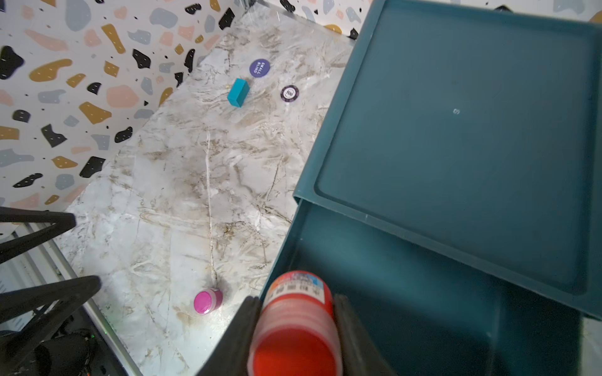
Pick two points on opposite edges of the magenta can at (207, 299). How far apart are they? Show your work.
True size ≈ 3.3 cm
Opposite edges: (203, 290), (213, 310)
Apparent size = √((213 − 203)² + (310 − 290)²) = 22 px
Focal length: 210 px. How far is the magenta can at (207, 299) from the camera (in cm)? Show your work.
Depth = focal length × true size ÷ apparent size = 210 × 3.3 ÷ 22 = 31.5 cm
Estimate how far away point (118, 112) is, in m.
0.501
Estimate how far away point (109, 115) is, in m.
0.488
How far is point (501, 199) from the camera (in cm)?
14.1
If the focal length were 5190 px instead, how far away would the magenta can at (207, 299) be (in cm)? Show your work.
Depth = focal length × true size ÷ apparent size = 5190 × 3.3 ÷ 22 = 778.5 cm
